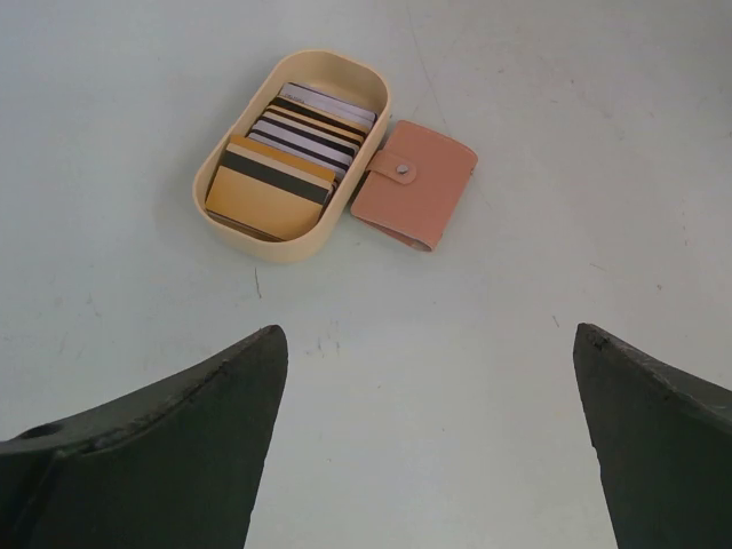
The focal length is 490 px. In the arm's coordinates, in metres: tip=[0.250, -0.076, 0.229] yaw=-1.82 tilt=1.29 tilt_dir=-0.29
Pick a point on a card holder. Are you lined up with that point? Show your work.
Card holder: pixel (420, 170)
Where the gripper would land if lowered straight down: (393, 423)
Offset right in the picture ≈ 0.016 m
Offset up in the picture ≈ 0.201 m
Picture right, in the arm's axes = (cos(yaw), sin(yaw)) = (cos(-1.82), sin(-1.82)) = (-0.247, -0.969)
Picture up, in the arm's axes = (-sin(yaw), cos(yaw)) = (0.969, -0.247)
Move = offset right · picture right + offset up · picture up = 0.016 · (-0.247, -0.969) + 0.201 · (0.969, -0.247) = (0.191, -0.065) m
Goal = tip + move = (0.250, -0.076) + (0.191, -0.065) = (0.441, -0.141) m
Distance to move = √(0.191² + (-0.065)²) = 0.202 m
Lined up (within 0.02 m)? 0.202 ≥ 0.02, so no
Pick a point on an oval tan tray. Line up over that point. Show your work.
Oval tan tray: pixel (323, 69)
Where the gripper would land if lowered straight down: (393, 423)
Offset right in the picture ≈ -0.072 m
Offset up in the picture ≈ 0.299 m
Picture right, in the arm's axes = (cos(yaw), sin(yaw)) = (cos(-1.82), sin(-1.82)) = (-0.247, -0.969)
Picture up, in the arm's axes = (-sin(yaw), cos(yaw)) = (0.969, -0.247)
Move = offset right · picture right + offset up · picture up = -0.072 · (-0.247, -0.969) + 0.299 · (0.969, -0.247) = (0.308, -0.004) m
Goal = tip + move = (0.250, -0.076) + (0.308, -0.004) = (0.558, -0.080) m
Distance to move = √(0.308² + (-0.004)²) = 0.308 m
Lined up to begin with (within 0.02 m)? 0.308 ≥ 0.02, so no
